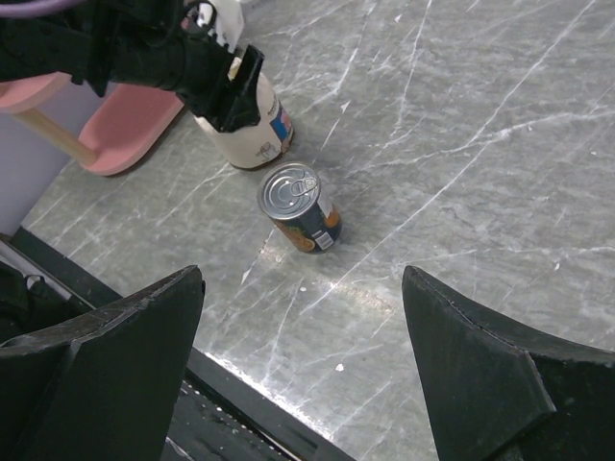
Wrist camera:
<question>Fingertips: closer than 20 cm to the cream-wrapped roll seen at 248,148? Answer yes or no.</question>
<answer>no</answer>
<question>How should I move, left or right, to get my gripper in line with the tin can seen at 293,199? Reply in plain English.</question>
<answer>Aligning the TCP with the tin can seen at 293,199 requires a shift to the left.</answer>
<question>How far forward must the end effector still travel before its fingertips come level with the tin can seen at 293,199, in cm? Reply in plain English.</question>
<answer>Looking down the gripper's axis, the fingertips are behind the tin can seen at 293,199 by 21.1 cm.</answer>
